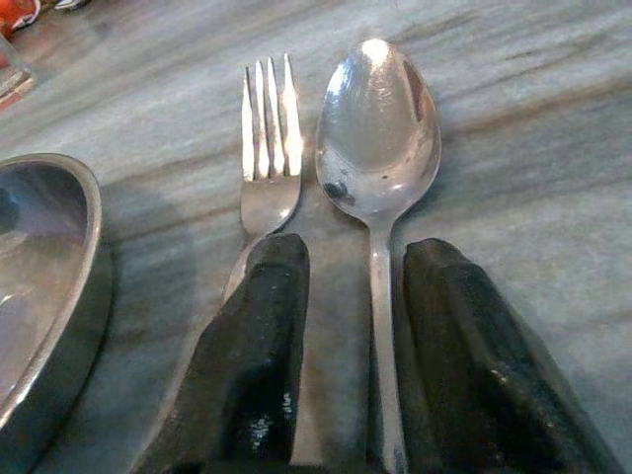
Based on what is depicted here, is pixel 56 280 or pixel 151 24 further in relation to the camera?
pixel 151 24

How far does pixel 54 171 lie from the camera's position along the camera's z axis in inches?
5.49

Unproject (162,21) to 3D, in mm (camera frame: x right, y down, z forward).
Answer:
(-115, -156, 297)

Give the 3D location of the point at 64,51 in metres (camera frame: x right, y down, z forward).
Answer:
(-0.208, -0.148, 0.331)

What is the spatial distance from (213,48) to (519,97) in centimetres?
17.5

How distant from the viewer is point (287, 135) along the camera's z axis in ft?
0.498

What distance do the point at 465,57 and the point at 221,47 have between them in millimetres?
142

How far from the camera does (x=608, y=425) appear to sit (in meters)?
0.072

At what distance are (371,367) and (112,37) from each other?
1.102 ft

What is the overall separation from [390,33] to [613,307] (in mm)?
144

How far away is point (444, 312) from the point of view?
0.254ft

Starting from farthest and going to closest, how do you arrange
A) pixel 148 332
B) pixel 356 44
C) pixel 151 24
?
pixel 151 24
pixel 356 44
pixel 148 332

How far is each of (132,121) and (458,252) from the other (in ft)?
0.594

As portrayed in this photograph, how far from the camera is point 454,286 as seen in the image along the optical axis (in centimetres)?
8.0

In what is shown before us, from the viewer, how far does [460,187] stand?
11.5cm

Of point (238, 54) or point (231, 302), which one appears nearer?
point (231, 302)

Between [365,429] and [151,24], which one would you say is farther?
[151,24]

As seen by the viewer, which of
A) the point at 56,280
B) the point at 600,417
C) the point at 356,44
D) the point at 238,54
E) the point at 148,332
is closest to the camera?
the point at 600,417

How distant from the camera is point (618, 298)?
85mm

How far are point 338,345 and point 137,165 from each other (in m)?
0.131

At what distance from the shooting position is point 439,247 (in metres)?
0.102

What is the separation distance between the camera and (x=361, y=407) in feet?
0.289

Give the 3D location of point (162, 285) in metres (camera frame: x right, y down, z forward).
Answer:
(-0.050, 0.018, 0.129)
